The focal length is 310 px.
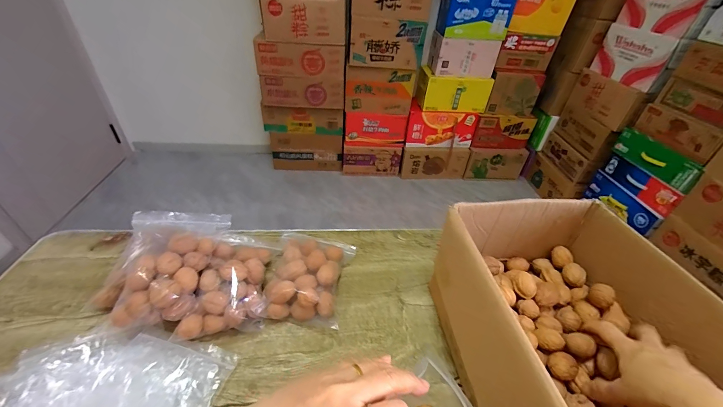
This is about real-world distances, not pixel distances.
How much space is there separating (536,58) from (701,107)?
723 mm

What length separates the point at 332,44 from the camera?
1.505 meters

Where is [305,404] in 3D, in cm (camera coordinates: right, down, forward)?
(-4.0, 14.1, 21.4)

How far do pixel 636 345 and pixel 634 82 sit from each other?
153.9 centimetres

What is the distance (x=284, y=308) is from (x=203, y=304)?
114 millimetres

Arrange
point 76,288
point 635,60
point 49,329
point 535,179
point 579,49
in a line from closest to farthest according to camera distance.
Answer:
point 49,329, point 76,288, point 635,60, point 579,49, point 535,179

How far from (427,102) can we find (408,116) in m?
0.131

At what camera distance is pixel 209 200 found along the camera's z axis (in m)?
1.763

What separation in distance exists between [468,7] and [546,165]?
99.4cm

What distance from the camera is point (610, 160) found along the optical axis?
145.7 cm

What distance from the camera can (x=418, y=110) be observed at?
68.63 inches

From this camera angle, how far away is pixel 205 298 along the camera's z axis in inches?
17.42

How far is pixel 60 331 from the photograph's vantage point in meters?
0.443

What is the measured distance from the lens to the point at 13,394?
1.144ft

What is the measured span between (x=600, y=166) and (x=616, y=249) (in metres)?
1.376

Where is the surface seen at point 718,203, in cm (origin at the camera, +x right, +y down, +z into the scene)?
(122.9, 0.1, 105.1)

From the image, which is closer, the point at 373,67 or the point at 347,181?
the point at 373,67

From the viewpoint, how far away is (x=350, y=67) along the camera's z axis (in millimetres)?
1590

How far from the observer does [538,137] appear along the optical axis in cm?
185.0

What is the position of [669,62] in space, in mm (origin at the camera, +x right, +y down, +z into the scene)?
(1255, -573, 1243)

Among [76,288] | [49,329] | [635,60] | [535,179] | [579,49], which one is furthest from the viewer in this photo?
[535,179]

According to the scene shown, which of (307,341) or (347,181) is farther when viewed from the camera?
(347,181)

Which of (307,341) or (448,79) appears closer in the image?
(307,341)
